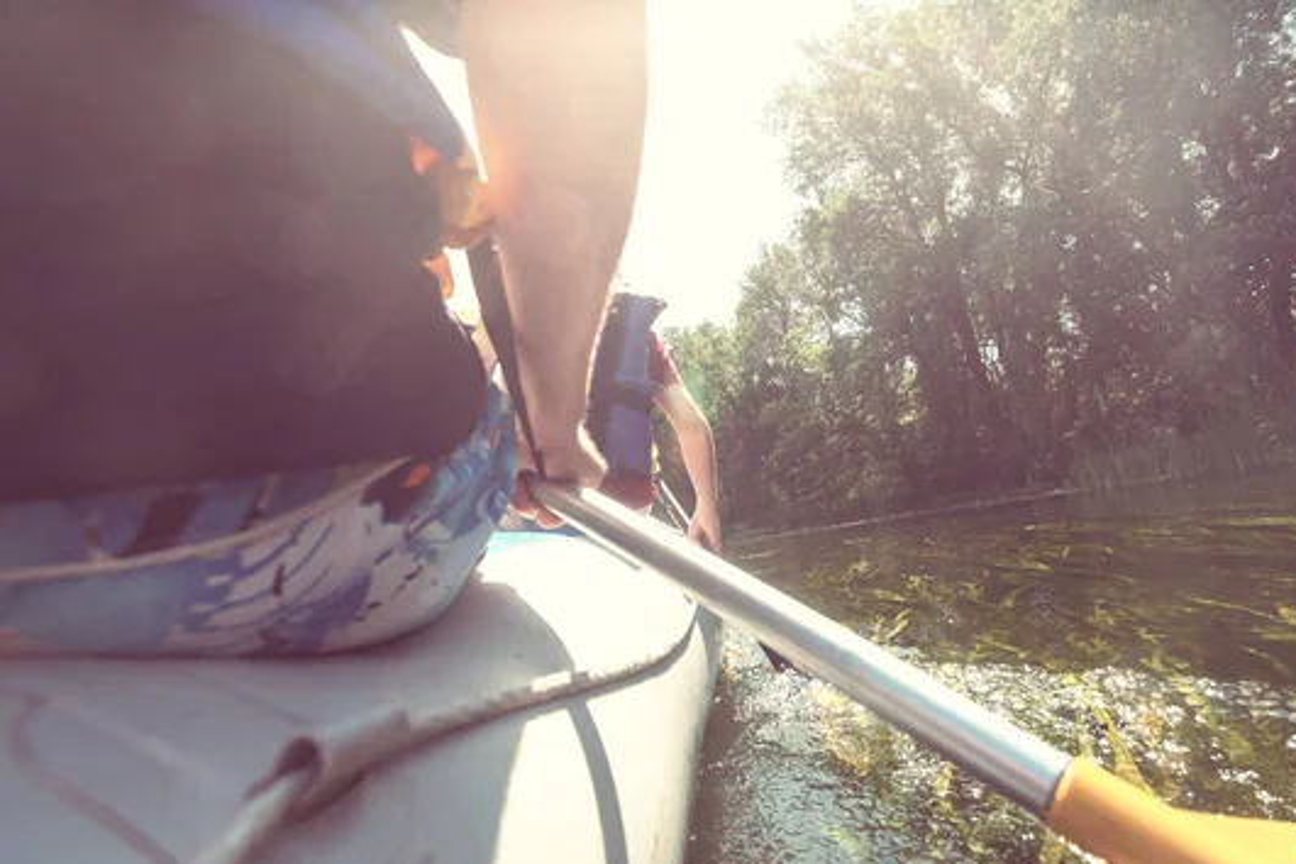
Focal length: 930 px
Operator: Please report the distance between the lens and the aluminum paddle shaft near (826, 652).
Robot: 66 cm
